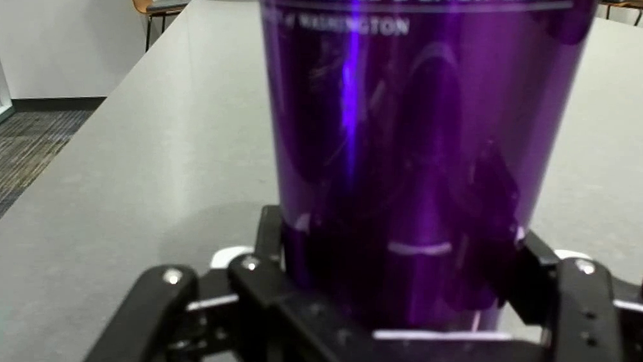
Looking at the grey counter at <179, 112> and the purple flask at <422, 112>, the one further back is the grey counter.
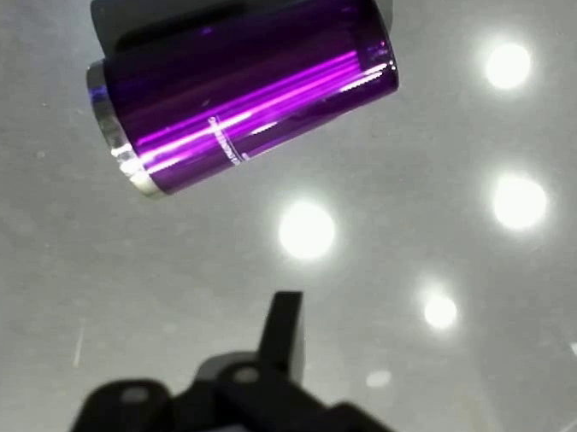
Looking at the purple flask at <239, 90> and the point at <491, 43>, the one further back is the point at <491, 43>.
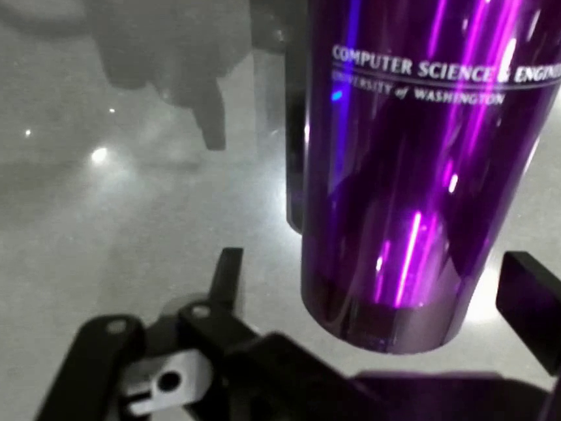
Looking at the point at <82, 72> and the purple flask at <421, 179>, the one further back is the point at <82, 72>.
